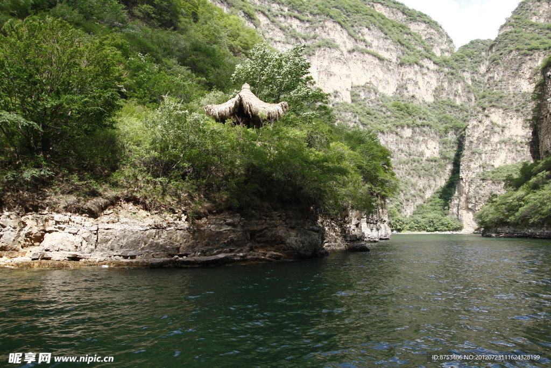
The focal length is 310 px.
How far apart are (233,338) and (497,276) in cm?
1302

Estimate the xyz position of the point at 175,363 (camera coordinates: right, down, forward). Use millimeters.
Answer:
(-1733, 3121, 5375)

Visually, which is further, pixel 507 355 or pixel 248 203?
pixel 248 203

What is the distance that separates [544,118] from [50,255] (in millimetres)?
75243

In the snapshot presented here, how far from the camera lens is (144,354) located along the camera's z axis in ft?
18.5

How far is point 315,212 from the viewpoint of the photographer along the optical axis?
75.6ft

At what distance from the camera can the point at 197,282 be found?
38.5ft

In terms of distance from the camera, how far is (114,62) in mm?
18891

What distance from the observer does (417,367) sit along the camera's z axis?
211 inches

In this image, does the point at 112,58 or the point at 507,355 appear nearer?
the point at 507,355

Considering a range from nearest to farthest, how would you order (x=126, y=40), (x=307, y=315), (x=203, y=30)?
(x=307, y=315), (x=126, y=40), (x=203, y=30)

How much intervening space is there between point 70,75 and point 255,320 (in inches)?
587

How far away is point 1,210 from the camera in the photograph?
44.7ft

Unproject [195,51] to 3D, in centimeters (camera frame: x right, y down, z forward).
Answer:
(-962, -1593, 3725)

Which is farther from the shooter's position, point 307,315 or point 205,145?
point 205,145

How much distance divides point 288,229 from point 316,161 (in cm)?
497

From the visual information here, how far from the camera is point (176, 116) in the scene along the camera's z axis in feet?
57.1

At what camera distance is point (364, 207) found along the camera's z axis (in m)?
30.5

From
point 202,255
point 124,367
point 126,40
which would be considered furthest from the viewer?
point 126,40

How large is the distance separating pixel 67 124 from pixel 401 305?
16742 mm

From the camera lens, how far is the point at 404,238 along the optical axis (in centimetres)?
5703

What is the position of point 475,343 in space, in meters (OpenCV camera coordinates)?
(4.10, 3.27, 6.35)

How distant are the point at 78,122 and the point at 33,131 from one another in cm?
206
